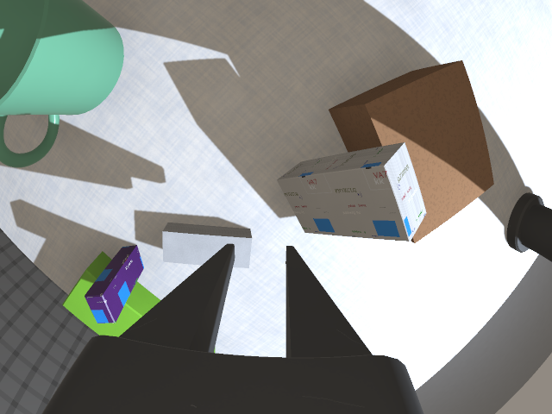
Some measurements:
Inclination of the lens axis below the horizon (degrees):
71°
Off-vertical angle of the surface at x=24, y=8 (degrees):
0°
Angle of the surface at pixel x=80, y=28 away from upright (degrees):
0°
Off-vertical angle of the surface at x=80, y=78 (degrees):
0°
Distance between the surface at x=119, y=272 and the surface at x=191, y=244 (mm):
63 millimeters
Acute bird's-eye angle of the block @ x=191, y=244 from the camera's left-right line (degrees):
7°
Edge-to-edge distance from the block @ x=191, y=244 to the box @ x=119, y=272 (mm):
28 millimeters
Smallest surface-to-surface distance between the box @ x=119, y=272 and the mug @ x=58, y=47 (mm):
98 millimeters
